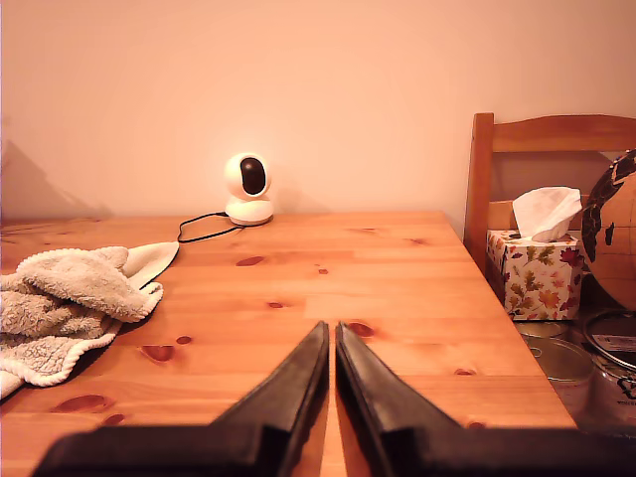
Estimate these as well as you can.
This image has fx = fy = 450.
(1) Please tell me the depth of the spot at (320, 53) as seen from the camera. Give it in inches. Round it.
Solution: I'd estimate 29 in.
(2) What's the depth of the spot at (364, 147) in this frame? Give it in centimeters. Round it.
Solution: The depth is 79 cm.
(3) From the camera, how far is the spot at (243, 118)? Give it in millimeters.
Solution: Looks like 772 mm.
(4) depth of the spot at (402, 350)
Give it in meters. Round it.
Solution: Estimated at 0.43 m.
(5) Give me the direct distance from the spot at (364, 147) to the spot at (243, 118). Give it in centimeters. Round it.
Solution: Approximately 21 cm.
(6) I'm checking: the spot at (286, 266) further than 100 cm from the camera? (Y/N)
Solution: N
